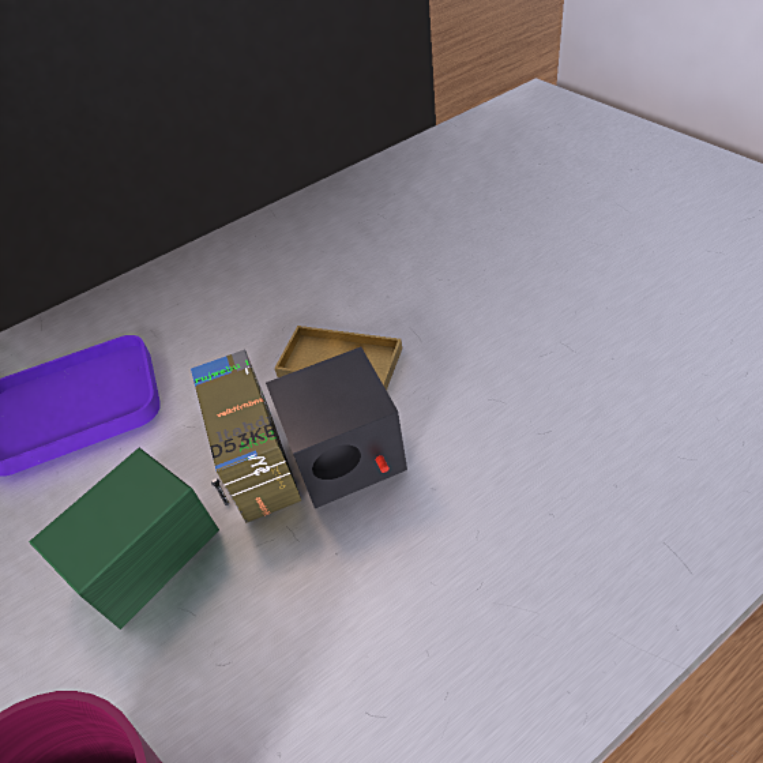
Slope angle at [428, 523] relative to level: 0°
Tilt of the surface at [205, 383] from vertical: 90°
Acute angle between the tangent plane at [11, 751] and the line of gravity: 9°
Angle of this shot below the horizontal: 48°
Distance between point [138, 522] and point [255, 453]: 7 centimetres
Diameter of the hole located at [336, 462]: 3 centimetres
